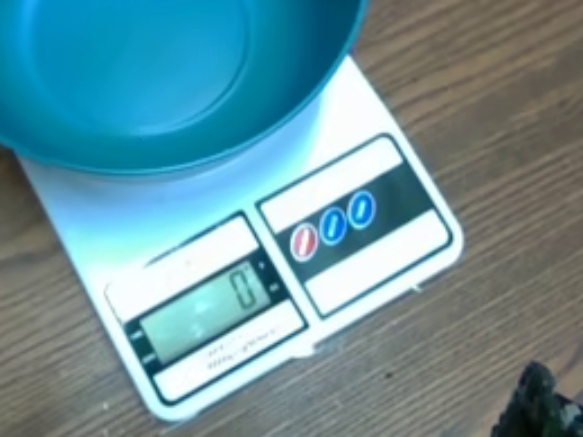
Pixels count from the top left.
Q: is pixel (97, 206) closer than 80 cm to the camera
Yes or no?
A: yes
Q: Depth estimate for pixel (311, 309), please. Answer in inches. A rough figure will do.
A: Looks like 12 in.
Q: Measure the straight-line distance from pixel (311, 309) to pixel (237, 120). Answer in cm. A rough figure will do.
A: About 8 cm apart.
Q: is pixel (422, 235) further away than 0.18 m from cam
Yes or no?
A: yes
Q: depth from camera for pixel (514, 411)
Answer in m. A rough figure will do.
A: It's 0.10 m away.
